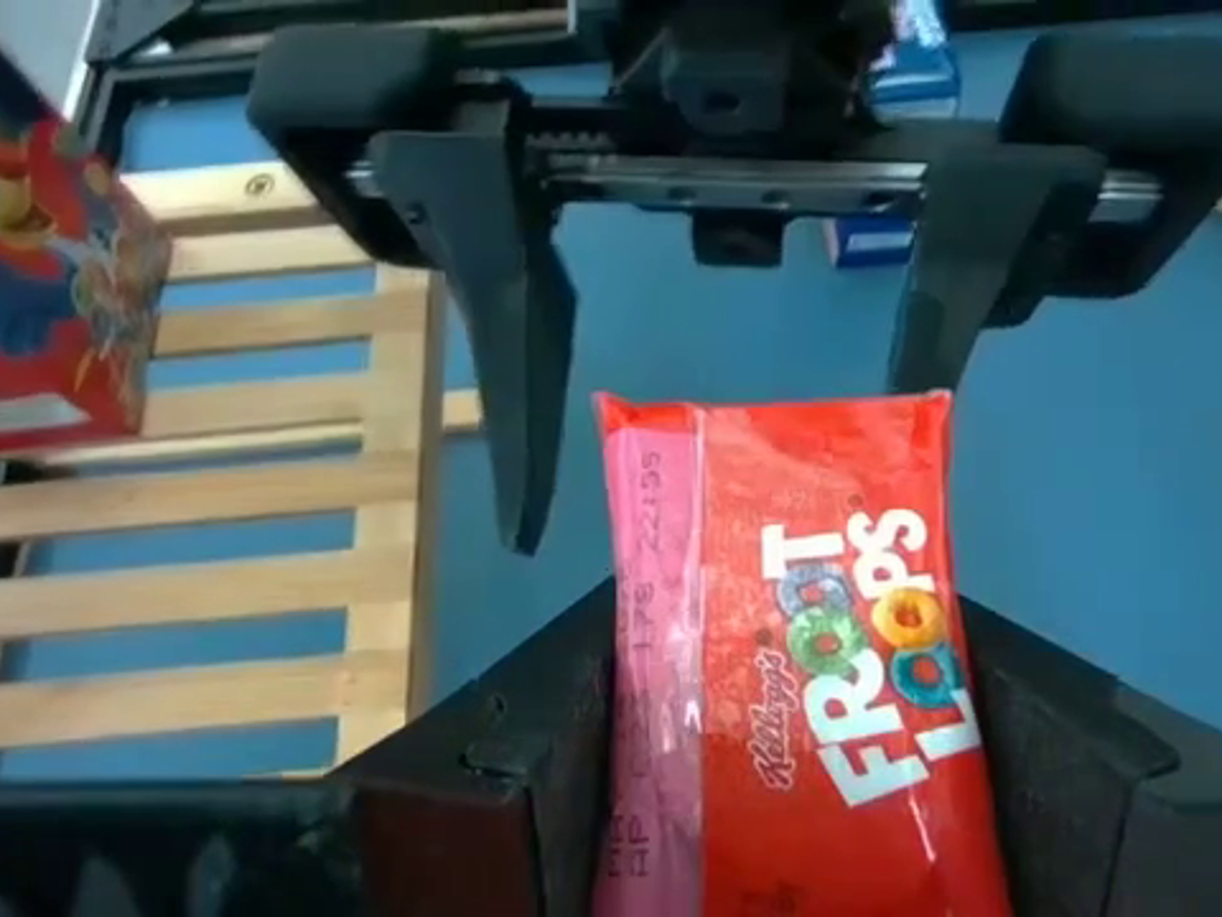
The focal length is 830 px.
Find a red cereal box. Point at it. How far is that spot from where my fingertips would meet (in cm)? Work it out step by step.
Where the fingertips would meet: pixel (773, 610), depth ≈ 11.0 cm
Red cereal box: pixel (800, 780), depth ≈ 7.6 cm
Forward = object depth − fingertip depth = 7.6 − 11.0 = -3.4 cm
Right of the fingertips ≈ -0.1 cm
Down from the fingertips ≈ 1.0 cm
Distance = √(forward² + right² + down²) = √((-3.4)² + (-0.1)² + 1.0²) = 3.5 cm
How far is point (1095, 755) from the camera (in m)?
0.061
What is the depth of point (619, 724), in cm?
8.1
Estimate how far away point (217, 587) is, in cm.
21.0
